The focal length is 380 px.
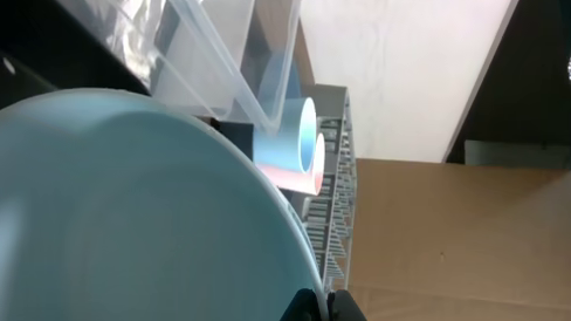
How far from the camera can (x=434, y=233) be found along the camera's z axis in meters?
1.131

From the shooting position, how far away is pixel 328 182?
22.38 inches

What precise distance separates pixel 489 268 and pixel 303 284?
3.822 feet

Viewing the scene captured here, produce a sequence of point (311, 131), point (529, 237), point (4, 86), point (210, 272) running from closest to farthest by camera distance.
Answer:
point (210, 272) < point (4, 86) < point (311, 131) < point (529, 237)

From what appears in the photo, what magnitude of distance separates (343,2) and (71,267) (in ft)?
2.018

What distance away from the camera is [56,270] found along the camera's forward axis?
12.9cm

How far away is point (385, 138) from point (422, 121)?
0.142 metres

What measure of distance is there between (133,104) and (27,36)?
0.098m

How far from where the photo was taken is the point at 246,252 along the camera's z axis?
118mm

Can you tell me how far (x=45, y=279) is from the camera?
0.127 m

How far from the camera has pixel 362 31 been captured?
0.695m

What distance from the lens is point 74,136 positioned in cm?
11.2

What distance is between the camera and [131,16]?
0.194 meters

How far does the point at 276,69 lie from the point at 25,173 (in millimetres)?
172

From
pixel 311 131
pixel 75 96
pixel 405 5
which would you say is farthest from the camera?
pixel 405 5

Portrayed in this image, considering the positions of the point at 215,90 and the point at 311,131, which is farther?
the point at 311,131

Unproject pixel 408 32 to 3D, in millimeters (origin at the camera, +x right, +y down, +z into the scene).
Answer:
(224, -232, 679)

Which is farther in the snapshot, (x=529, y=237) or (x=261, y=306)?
(x=529, y=237)

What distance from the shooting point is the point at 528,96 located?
2.685 feet

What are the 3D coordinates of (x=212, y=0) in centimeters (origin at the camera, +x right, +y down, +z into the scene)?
(-5.2, -11.6, 28.4)

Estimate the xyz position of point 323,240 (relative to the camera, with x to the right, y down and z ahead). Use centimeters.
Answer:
(5.5, 11.4, 53.6)

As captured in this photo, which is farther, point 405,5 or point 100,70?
point 405,5

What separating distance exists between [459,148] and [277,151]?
88.5cm
